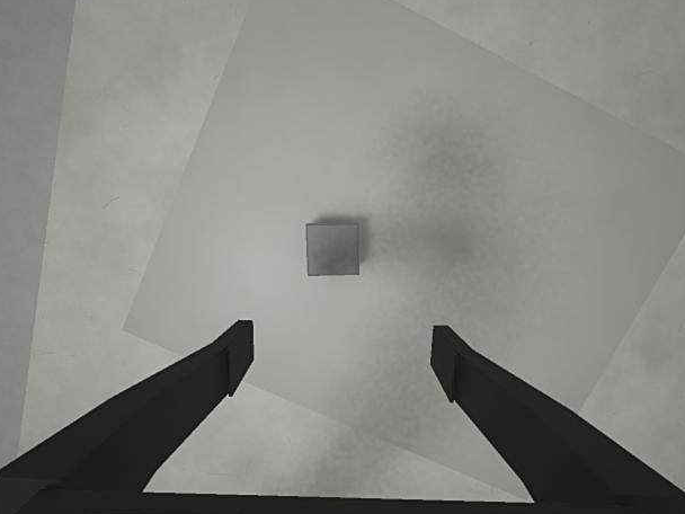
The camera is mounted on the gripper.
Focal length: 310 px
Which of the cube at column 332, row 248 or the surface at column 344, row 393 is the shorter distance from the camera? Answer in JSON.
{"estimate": "cube at column 332, row 248"}
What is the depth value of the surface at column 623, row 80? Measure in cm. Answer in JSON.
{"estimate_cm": 25.1}
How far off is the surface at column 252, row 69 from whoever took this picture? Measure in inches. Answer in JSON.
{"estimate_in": 9.8}
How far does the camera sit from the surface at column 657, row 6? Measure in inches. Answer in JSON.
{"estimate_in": 9.6}
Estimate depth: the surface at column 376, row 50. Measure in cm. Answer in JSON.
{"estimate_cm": 24.7}
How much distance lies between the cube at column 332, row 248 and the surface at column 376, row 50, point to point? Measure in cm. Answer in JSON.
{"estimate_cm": 16.6}
